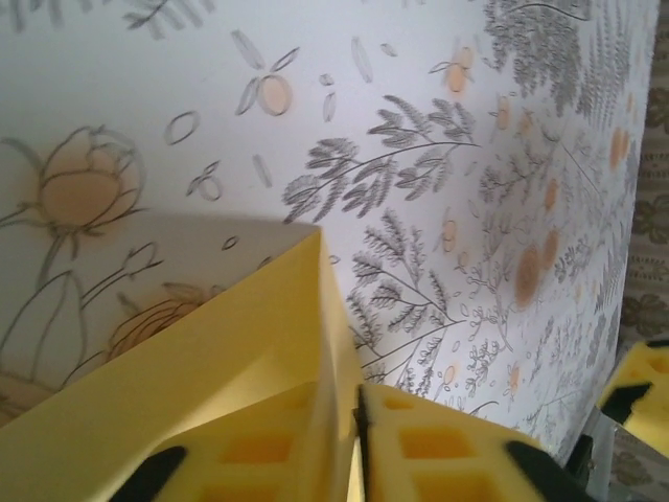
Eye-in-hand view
Q1. At what distance from the camera does point x=302, y=418 appear, in cm?
A1. About 7.2 cm

Q2. At what distance from the camera does point x=140, y=97 appear, in cm?
A2. About 7.7 cm

Q3. At what distance from the camera does point x=304, y=251 appear, in cm?
A3. About 11.3 cm

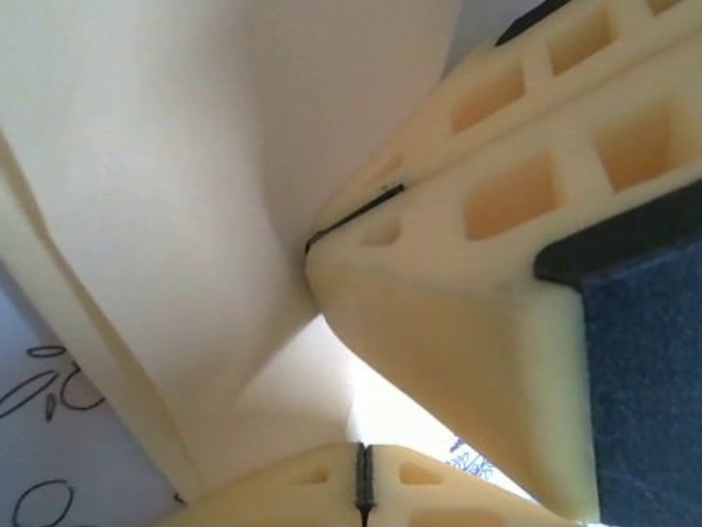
Q4. At what distance from the camera does point x=264, y=63 appear, in cm?
A4. About 7.3 cm

Q5. At what distance from the camera does point x=7, y=352 appear, in cm?
A5. About 6.0 cm

Q6. At what distance from the camera does point x=406, y=508 appear, in cm?
A6. About 7.1 cm

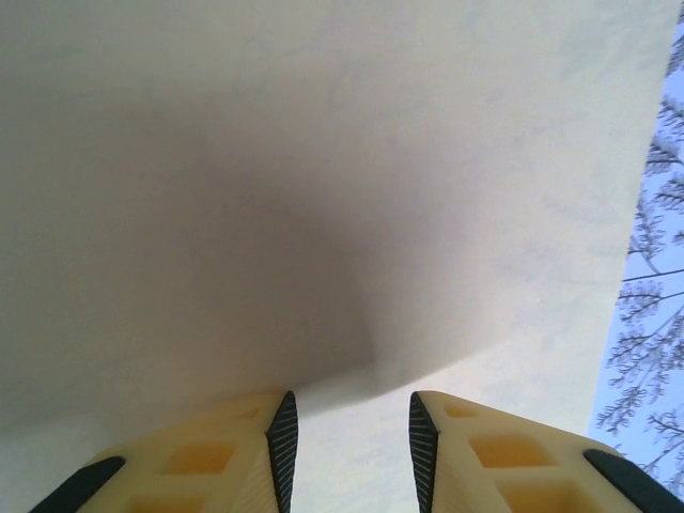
Q7. At what distance from the camera does point x=559, y=241 appear, in cm?
A7. About 10.6 cm

Q8. At what distance from the camera does point x=64, y=417 appear, in cm?
A8. About 8.1 cm

Q9. At what distance from the camera does point x=643, y=135 appear, in cm?
A9. About 10.5 cm

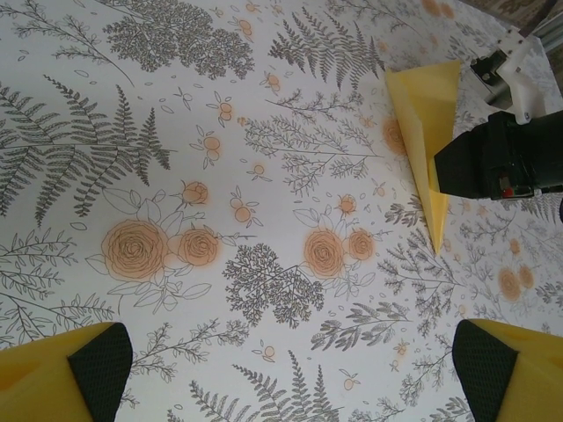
Q10. At what distance from the camera does point x=430, y=134 appear, in cm?
A10. About 35.9 cm

Q11. At what distance from the camera does point x=293, y=167 appear, in cm?
A11. About 30.0 cm

Q12. At what distance from the camera does point x=545, y=347 appear, in cm?
A12. About 7.2 cm

